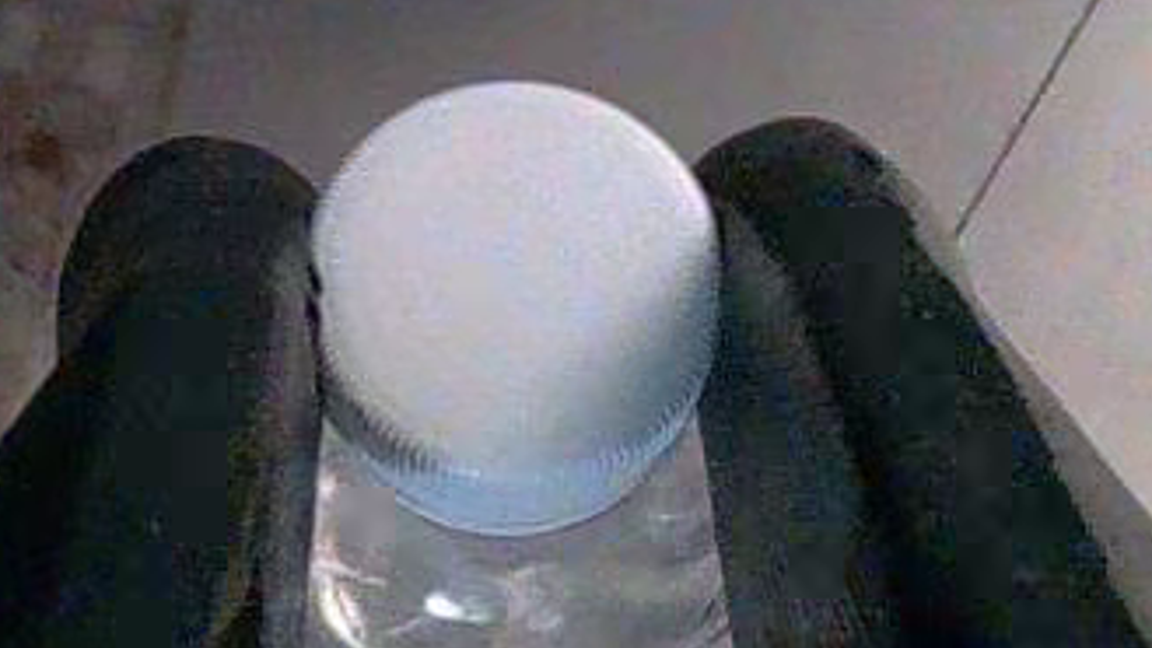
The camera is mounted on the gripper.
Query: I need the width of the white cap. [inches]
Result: Close to 1.0 inches.
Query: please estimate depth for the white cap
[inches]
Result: Estimated at 3.5 inches.
